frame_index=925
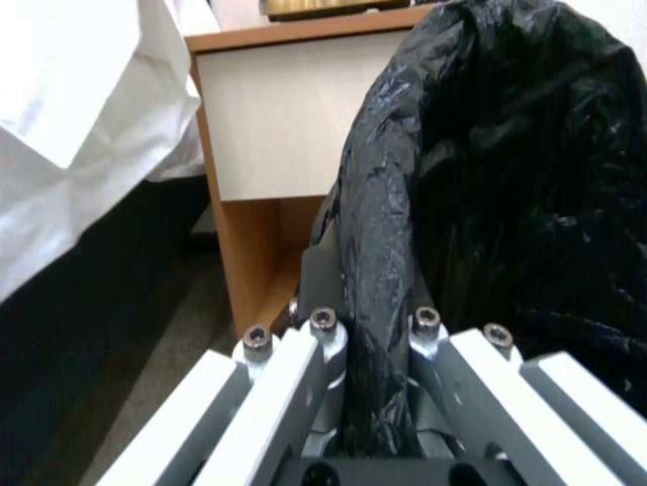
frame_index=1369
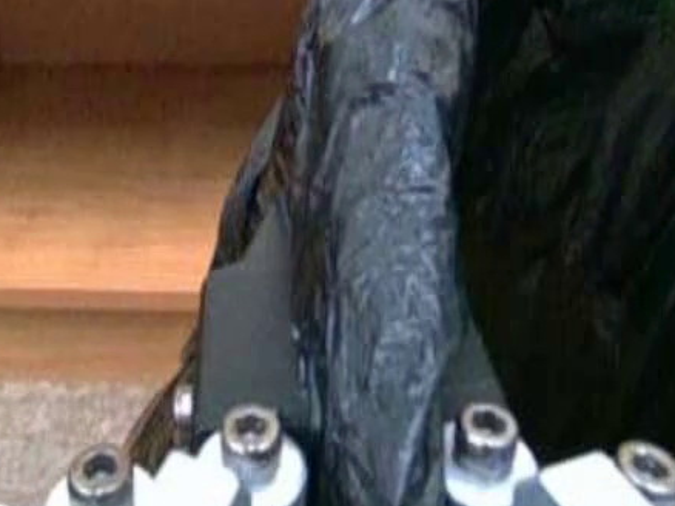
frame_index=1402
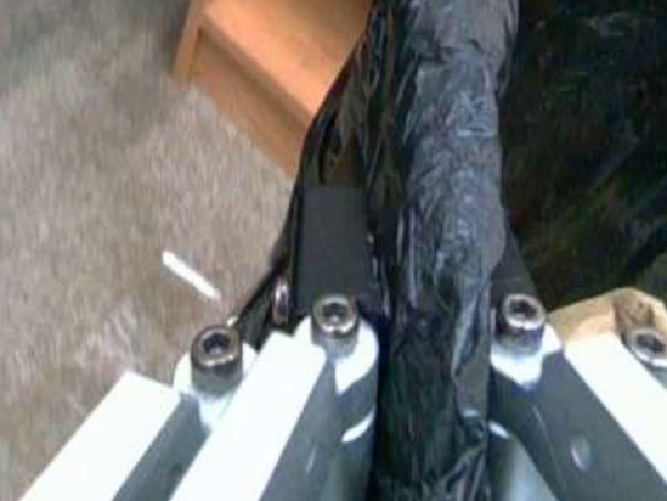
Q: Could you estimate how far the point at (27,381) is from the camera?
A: 392 mm.
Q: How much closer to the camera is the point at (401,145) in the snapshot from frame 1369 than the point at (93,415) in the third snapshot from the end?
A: 507 mm.
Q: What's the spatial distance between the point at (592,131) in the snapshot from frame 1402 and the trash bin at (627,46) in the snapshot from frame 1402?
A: 24 mm.
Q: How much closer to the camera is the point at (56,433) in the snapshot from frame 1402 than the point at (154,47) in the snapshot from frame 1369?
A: 339 mm.
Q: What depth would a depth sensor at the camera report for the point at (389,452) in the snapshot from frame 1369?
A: 90 mm.
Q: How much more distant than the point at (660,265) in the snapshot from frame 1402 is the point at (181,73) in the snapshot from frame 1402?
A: 333 mm.
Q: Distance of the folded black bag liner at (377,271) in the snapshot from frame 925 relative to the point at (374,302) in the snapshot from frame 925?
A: 7 mm.
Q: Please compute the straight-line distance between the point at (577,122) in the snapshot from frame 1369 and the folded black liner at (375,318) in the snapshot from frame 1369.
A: 116 mm.
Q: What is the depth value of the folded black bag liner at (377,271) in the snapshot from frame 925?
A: 94 mm.
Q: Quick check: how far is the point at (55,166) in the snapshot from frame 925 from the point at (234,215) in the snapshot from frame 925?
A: 319 mm.
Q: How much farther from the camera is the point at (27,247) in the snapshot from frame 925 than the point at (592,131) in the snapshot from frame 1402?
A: 31 mm.
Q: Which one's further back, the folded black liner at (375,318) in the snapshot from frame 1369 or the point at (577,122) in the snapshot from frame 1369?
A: The point at (577,122) in the snapshot from frame 1369.
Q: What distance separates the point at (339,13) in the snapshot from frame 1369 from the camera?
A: 121 mm.
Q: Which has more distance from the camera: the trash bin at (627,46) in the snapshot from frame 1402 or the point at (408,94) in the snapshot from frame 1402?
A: The trash bin at (627,46) in the snapshot from frame 1402.
